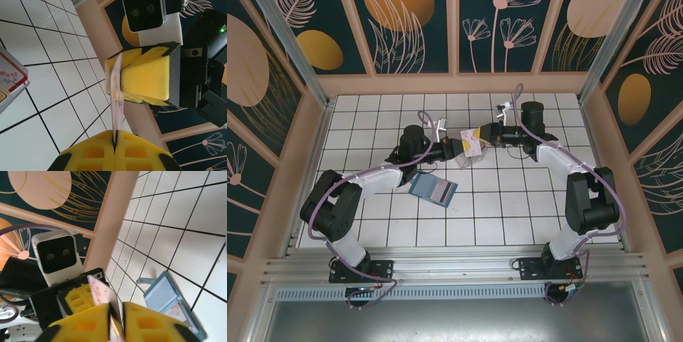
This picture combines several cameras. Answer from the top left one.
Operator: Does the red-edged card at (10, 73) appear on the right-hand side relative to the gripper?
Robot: No
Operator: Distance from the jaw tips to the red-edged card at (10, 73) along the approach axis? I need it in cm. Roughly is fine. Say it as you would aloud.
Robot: Ten centimetres
